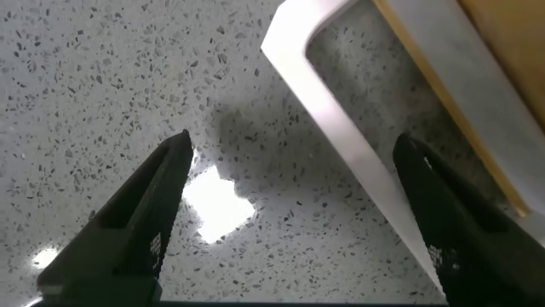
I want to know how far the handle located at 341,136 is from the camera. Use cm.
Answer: 10.6 centimeters or so.
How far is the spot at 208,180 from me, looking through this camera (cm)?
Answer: Depth: 15.8 centimeters.
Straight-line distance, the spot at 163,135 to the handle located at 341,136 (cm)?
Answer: 10.0 centimeters
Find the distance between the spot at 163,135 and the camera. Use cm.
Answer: Somewhere near 15.5 centimeters.
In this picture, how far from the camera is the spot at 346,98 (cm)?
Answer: Its depth is about 14.5 centimeters.
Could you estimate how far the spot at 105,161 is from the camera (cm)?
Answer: Its depth is about 16.0 centimeters.
